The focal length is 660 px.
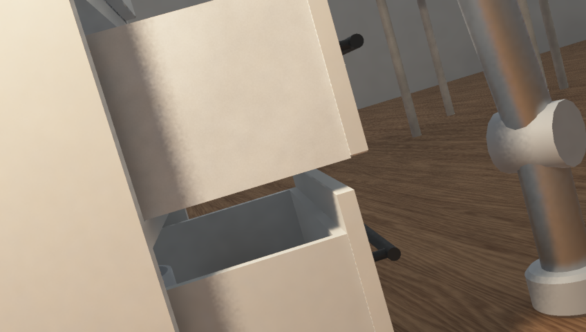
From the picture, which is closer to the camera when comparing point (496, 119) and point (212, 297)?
point (212, 297)

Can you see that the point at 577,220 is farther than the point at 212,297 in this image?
Yes

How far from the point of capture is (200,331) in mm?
425

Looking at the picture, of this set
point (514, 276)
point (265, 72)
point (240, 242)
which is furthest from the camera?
point (240, 242)

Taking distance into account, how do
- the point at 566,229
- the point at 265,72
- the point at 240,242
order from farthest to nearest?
1. the point at 240,242
2. the point at 566,229
3. the point at 265,72

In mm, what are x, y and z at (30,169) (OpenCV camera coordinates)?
(-151, 2, 378)

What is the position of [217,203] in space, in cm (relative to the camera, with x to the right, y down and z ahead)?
(-20.5, 10.2, 178.9)

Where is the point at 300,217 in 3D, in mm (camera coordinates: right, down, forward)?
(8, 51, 658)

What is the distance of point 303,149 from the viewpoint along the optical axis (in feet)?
1.391

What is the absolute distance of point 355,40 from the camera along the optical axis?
19.62 inches

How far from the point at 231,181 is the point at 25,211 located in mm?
122

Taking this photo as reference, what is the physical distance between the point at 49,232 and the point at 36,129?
0.060 metres

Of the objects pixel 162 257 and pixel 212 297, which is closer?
pixel 212 297

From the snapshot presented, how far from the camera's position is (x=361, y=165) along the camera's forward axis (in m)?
1.715

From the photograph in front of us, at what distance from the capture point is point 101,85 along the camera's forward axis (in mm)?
406

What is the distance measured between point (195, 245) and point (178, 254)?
0.020 metres

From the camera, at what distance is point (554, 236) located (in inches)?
20.87

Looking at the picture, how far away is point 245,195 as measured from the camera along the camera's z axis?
70.49 inches

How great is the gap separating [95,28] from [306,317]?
30.6cm

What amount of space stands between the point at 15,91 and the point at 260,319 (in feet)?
0.670

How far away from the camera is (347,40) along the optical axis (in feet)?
1.656

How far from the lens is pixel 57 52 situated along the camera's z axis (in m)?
0.375

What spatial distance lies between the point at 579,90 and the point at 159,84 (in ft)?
5.921
